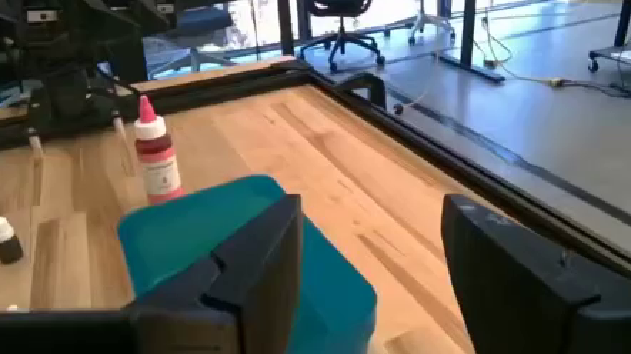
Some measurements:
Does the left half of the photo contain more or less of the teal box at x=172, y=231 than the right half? more
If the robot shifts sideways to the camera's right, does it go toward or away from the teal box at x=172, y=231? away from
